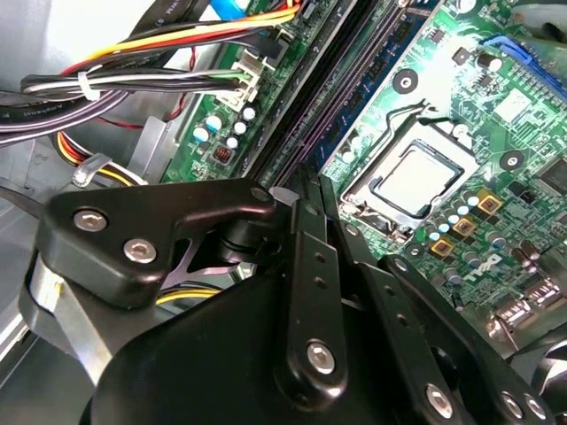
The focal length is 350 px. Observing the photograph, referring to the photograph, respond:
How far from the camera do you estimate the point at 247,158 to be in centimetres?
17.8

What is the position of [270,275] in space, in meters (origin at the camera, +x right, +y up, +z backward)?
(-0.003, -0.017, -0.091)

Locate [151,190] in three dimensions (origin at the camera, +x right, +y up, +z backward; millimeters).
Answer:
(-35, 5, -93)

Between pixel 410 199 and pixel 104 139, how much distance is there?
0.593 ft

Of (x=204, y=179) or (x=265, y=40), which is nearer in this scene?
(x=265, y=40)

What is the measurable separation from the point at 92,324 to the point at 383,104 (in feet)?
0.514

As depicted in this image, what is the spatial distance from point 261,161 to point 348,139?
1.85 inches

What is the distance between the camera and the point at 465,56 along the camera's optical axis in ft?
0.521

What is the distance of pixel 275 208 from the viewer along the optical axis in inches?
4.68

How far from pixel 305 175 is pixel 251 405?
114mm

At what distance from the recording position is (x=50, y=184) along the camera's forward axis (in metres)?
0.172

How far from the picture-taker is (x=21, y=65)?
191 millimetres

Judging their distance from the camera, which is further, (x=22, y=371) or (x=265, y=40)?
(x=22, y=371)

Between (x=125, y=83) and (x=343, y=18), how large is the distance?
8.6 cm

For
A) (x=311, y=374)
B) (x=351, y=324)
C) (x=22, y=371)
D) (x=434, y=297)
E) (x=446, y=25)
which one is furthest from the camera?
(x=22, y=371)

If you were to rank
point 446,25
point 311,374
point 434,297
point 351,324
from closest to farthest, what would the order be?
point 311,374 → point 351,324 → point 434,297 → point 446,25

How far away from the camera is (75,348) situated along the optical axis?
0.236 feet

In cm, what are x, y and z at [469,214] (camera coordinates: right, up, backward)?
(11.0, -0.3, -20.5)

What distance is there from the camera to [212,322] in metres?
0.070

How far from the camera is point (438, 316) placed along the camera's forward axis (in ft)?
0.344

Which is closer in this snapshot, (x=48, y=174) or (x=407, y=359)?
(x=407, y=359)

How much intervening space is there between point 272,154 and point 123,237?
119 mm

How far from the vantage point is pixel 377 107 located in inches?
6.90
